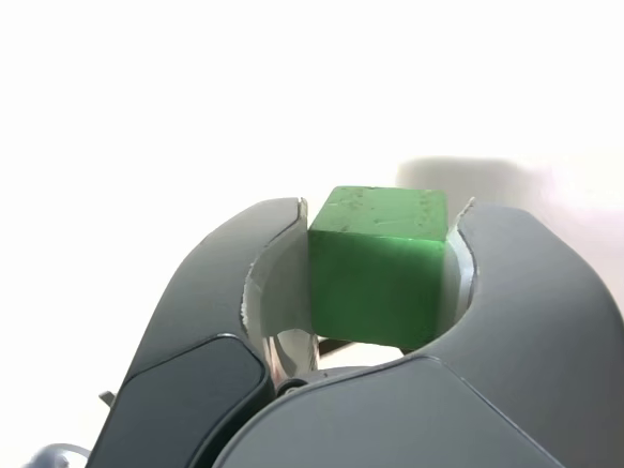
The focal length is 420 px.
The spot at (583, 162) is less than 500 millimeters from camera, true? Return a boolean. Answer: True
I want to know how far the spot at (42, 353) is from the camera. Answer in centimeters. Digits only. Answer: 36.4
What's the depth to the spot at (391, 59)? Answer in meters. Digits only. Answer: 0.212
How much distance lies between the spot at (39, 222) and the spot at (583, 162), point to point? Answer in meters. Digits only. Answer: 0.350
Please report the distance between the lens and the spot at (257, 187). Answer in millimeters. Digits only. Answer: 256
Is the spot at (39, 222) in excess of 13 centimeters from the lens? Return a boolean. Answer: True
